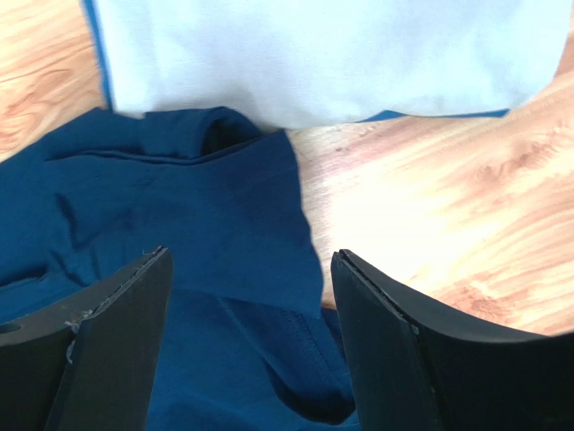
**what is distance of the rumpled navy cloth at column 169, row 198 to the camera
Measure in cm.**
24.2 cm.

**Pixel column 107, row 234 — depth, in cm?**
24.7 cm.

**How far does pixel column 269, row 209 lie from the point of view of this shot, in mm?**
244 mm.

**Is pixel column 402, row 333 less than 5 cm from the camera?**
No.

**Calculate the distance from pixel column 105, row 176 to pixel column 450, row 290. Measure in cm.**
24.9 cm.

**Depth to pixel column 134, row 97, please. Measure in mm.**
196 mm.

